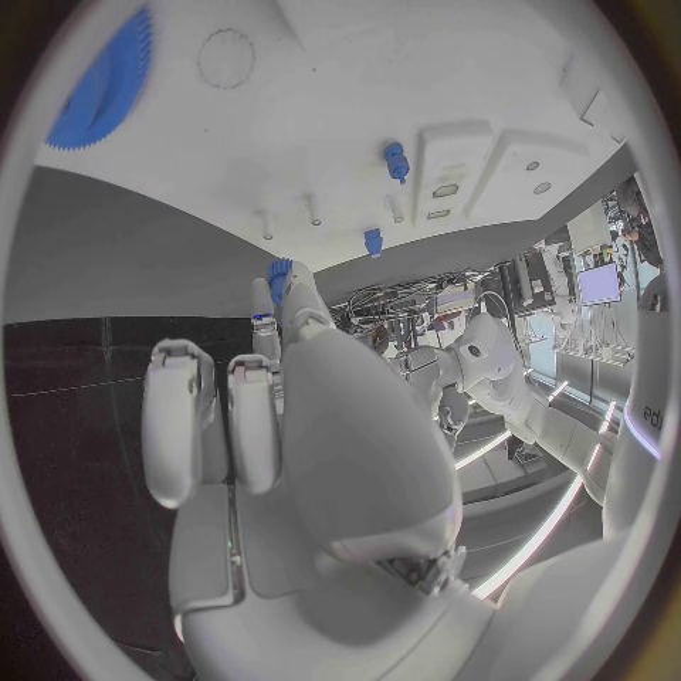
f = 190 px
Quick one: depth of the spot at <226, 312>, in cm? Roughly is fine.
44
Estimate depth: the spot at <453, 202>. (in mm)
144
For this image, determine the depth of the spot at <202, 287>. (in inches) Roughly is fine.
10
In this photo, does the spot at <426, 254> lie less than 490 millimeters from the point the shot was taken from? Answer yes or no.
yes
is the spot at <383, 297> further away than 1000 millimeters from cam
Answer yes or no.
no
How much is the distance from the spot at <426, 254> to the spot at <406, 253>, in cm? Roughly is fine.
5
